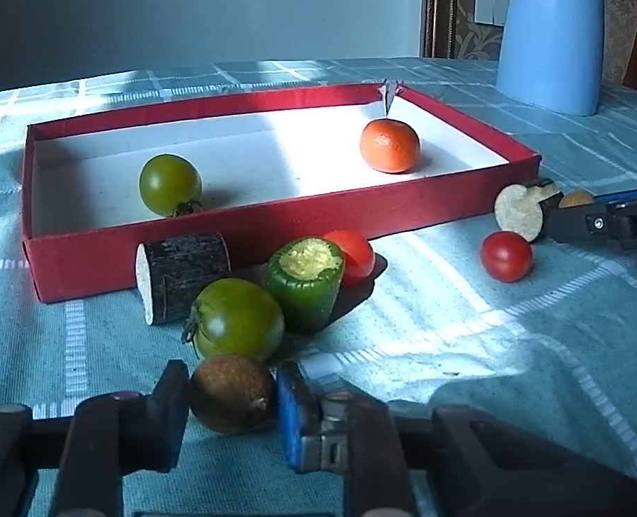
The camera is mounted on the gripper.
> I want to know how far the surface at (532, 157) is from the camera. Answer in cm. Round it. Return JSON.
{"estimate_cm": 32}
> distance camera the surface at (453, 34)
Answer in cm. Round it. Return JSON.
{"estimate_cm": 110}
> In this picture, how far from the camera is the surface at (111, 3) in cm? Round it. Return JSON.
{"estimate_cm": 104}
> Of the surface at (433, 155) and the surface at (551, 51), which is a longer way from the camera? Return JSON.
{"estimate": "surface at (551, 51)"}
